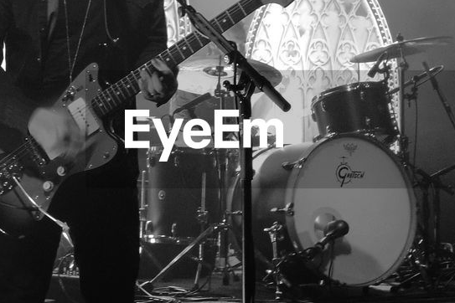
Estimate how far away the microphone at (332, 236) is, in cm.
531.2
